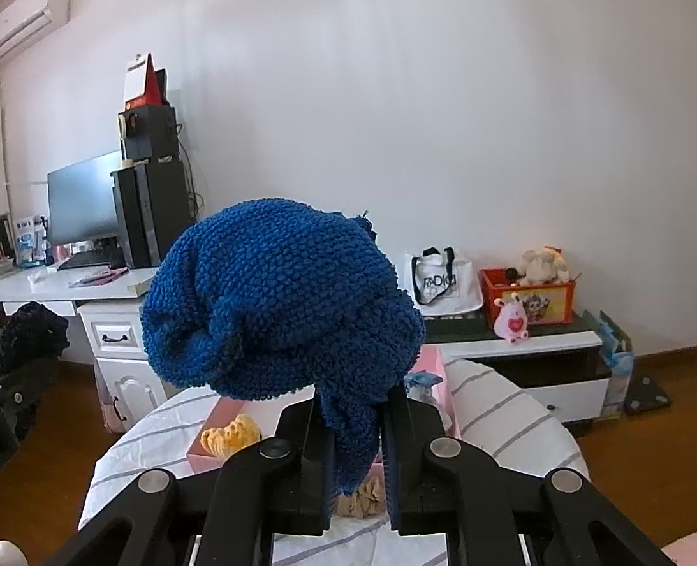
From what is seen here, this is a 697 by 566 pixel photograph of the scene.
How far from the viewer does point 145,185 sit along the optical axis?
1.358 metres

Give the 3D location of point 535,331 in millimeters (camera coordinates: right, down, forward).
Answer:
(728, 192, 1404)

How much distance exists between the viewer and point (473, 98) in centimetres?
141.3

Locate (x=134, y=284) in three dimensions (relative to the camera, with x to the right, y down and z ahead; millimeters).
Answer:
(-754, 8, 1245)

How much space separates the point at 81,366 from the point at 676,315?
3693 millimetres

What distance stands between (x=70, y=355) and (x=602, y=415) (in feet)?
10.372

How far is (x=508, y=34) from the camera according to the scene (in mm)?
1297

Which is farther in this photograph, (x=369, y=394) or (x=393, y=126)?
(x=393, y=126)

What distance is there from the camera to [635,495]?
0.975 meters

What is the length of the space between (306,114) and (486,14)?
35.05 inches

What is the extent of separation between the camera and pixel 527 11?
4.083 feet

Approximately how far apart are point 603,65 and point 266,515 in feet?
6.268

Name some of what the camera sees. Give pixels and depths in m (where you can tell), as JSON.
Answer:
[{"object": "tan scrunchie", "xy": [361, 501], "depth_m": 0.355}, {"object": "pink box", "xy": [207, 445]}]

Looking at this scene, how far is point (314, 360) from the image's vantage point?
8.1 cm

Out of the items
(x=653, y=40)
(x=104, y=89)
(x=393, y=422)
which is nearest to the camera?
(x=393, y=422)

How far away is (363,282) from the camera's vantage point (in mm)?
81

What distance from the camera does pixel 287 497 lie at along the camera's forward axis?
0.068 m

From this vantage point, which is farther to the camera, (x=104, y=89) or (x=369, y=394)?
(x=104, y=89)
